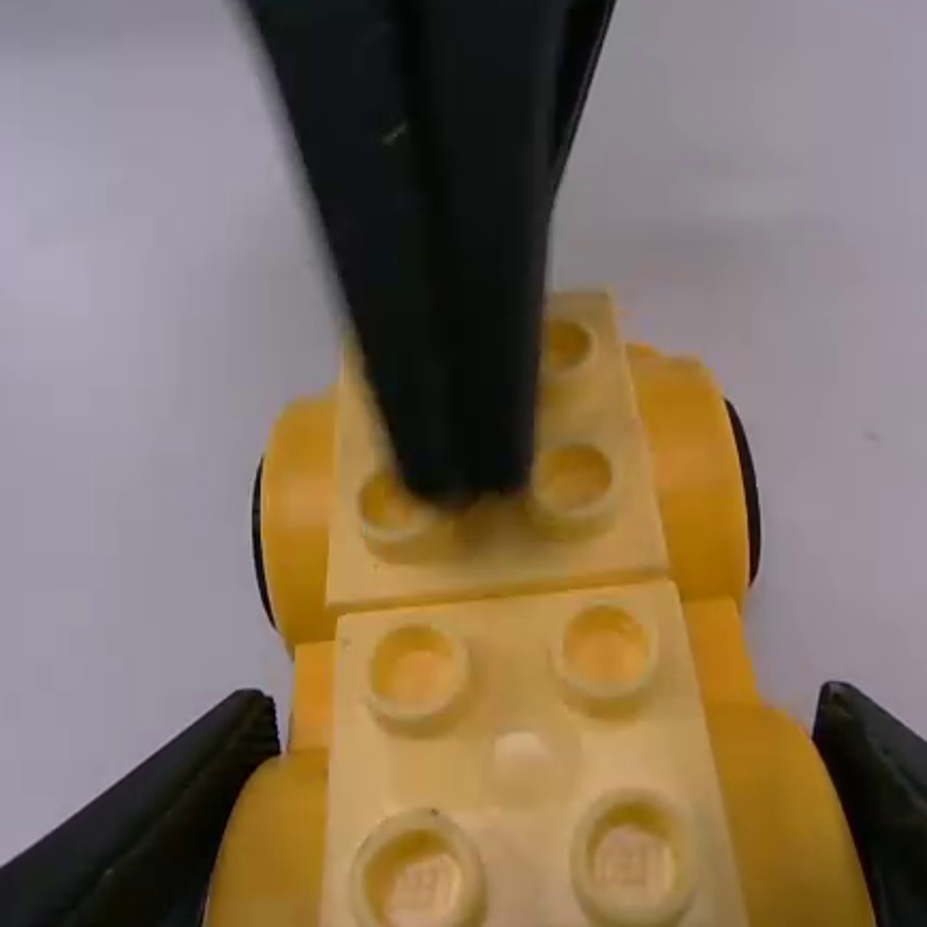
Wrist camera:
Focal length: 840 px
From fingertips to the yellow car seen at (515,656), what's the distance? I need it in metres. roughly 0.027 metres
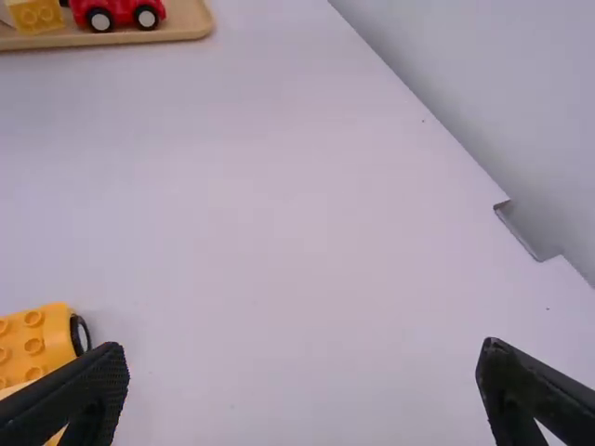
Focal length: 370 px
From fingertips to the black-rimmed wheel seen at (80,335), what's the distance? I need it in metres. roughly 0.177 metres
